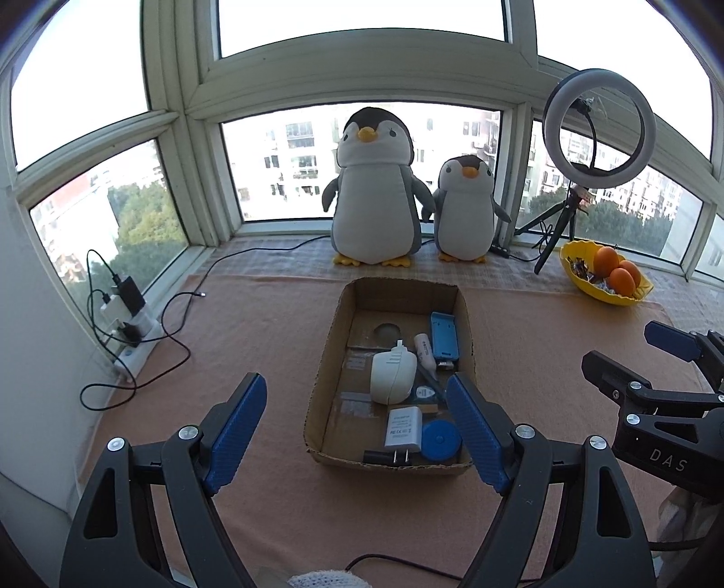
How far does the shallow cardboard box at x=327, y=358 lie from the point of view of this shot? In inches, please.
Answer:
12.6 in
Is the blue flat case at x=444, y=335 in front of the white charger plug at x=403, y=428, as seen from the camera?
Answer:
nope
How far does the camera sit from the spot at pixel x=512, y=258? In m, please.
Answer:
0.553 m
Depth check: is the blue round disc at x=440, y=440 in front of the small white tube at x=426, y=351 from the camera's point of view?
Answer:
yep
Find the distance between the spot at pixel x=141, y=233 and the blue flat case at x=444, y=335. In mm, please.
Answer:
627 mm
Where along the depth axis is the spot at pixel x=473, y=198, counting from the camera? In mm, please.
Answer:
459 mm
